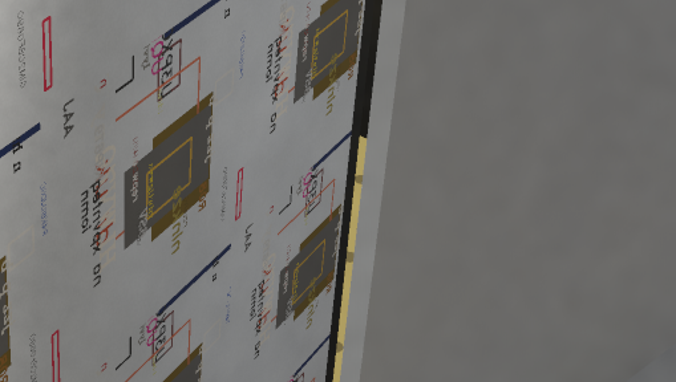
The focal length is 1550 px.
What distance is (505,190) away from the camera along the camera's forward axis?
38.9 cm

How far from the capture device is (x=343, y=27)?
0.544 metres

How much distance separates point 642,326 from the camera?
50.3 centimetres

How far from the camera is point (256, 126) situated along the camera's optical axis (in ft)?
1.665

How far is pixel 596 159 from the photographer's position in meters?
0.421

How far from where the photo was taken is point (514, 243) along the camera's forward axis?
0.407 meters

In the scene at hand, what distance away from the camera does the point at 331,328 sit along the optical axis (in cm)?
64.3

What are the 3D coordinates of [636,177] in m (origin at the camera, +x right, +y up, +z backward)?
(0.085, 0.004, -0.446)

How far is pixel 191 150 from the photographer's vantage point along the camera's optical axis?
0.471 m

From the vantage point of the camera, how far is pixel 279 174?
21.17 inches
